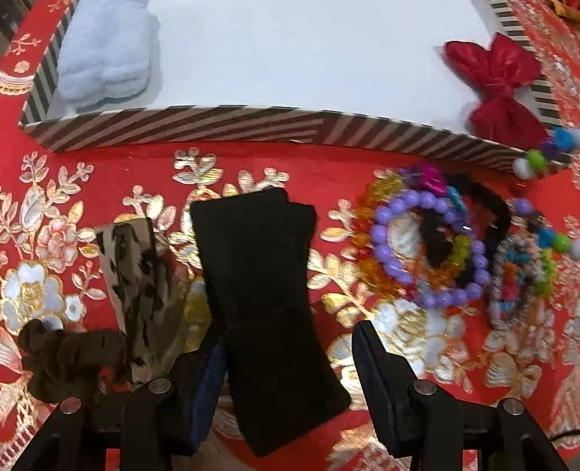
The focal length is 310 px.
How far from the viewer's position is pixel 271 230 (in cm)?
13.2

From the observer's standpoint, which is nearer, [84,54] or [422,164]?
[84,54]

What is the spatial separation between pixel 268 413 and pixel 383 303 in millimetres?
78

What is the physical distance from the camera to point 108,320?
0.425 feet

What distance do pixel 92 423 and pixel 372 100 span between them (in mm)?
194

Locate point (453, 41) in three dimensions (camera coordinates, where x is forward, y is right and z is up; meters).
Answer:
(0.173, 0.119, 0.144)

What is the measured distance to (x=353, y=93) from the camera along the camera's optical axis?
0.537 ft

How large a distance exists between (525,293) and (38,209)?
301mm

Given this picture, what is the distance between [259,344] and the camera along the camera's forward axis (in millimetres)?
121

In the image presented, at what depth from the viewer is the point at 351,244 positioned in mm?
152

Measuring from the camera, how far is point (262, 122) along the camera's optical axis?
129mm

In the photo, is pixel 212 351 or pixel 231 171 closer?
pixel 212 351

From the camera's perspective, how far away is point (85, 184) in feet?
0.45

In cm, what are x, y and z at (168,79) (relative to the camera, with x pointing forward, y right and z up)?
(14.9, -6.7, 8.8)

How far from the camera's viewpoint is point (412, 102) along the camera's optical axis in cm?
16.9

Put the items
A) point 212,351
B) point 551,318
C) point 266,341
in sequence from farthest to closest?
1. point 551,318
2. point 266,341
3. point 212,351

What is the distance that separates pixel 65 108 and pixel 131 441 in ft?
0.55

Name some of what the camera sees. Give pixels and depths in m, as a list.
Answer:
- leopard-print bow (143, 273): 0.110 m
- brown scrunchie (62, 361): 0.102 m
- black fabric bow (264, 298): 0.126 m
